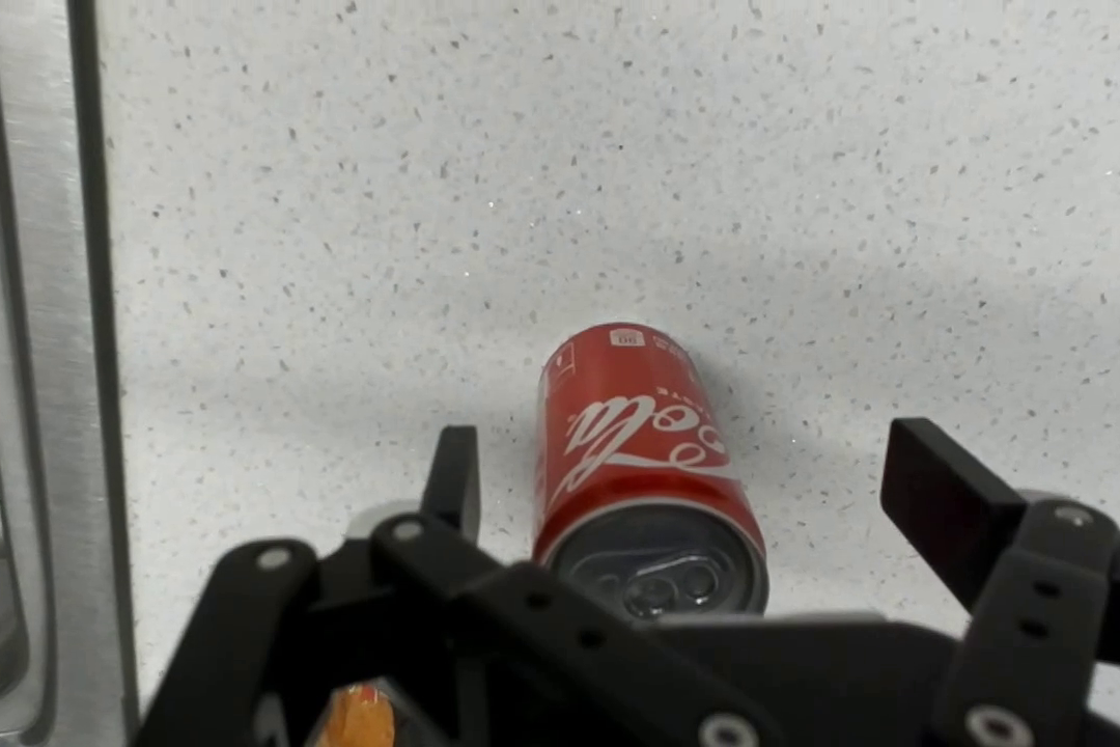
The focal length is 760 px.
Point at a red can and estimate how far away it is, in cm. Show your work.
Pixel: (642, 436)
Endpoints: (536, 478), (730, 464)
Size in pixels = √((730 - 536)² + (478 - 464)²) = 195 px
Physical size ≈ 4.9 cm
Distance from the camera = focal length × physical size / size in pixels = 760 × 4.9 / 195 = 19.1 cm
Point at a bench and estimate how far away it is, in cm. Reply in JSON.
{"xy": [407, 206], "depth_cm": 24.3}
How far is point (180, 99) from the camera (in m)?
0.230
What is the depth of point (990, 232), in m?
0.243
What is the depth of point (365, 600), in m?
0.106
